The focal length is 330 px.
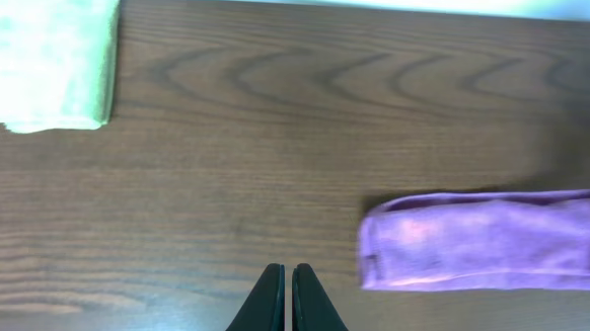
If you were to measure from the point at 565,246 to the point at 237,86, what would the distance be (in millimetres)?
454

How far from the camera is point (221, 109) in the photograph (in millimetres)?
380

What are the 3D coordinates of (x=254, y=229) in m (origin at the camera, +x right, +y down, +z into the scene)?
(-0.044, 0.070, 0.363)

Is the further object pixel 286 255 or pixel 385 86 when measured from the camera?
pixel 385 86

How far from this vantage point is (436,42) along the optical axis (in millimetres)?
450

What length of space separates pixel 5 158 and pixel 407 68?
1.559 ft

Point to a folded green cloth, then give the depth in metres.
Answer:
(43, 59), 0.314 metres

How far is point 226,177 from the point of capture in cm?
36.8

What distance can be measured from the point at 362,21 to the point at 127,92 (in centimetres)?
30.7

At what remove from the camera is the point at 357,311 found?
367mm

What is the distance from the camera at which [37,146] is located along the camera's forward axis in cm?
33.8

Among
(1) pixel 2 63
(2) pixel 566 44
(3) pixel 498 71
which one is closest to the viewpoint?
(1) pixel 2 63

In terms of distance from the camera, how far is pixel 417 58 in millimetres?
440

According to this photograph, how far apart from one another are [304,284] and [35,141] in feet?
1.262

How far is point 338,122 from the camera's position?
0.403 metres

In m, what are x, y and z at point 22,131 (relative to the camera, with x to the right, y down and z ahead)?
(-0.280, -0.035, 0.327)

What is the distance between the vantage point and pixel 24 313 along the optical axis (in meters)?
0.310

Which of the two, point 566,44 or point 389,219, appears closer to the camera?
point 389,219
